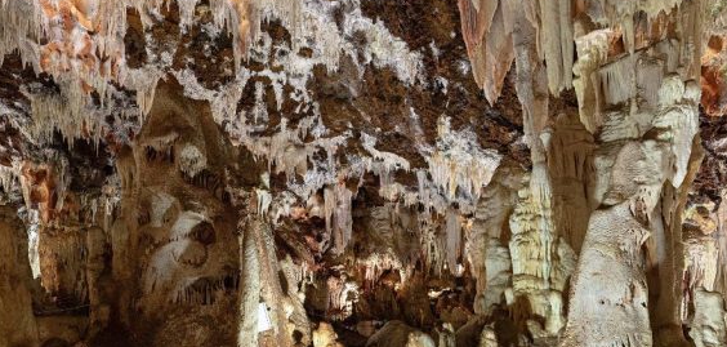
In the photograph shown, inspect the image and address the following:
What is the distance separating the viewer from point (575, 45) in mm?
7627

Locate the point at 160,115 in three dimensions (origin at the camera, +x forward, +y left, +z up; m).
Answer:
(5.88, 2.45, 0.70)

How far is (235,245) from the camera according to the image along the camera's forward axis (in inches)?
227

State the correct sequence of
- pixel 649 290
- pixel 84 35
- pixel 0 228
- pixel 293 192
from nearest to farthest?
pixel 0 228 < pixel 649 290 < pixel 84 35 < pixel 293 192

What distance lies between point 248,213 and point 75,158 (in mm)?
10584

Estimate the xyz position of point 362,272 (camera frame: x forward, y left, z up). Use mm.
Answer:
(18708, 201, -3558)

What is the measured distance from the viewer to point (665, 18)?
7.02 metres

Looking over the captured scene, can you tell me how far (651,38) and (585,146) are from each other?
58.3 inches

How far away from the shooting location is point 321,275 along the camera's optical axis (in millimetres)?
18856

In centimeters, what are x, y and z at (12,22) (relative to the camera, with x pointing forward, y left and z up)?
(791, 596, 261)

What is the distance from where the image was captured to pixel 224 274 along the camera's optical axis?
5591mm

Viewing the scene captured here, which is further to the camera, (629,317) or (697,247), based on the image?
(697,247)

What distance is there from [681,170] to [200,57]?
743cm

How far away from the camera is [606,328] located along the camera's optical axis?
5.26 meters

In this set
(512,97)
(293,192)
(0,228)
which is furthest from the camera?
(293,192)

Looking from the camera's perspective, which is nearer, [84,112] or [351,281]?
[84,112]

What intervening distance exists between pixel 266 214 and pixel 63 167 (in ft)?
35.2

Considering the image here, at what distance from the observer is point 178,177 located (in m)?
5.72

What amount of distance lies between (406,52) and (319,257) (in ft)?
38.7

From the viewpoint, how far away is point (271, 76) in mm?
10325

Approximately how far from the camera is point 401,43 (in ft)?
29.7

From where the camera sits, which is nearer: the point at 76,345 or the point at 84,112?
the point at 76,345

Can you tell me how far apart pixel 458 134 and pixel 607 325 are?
23.1 feet
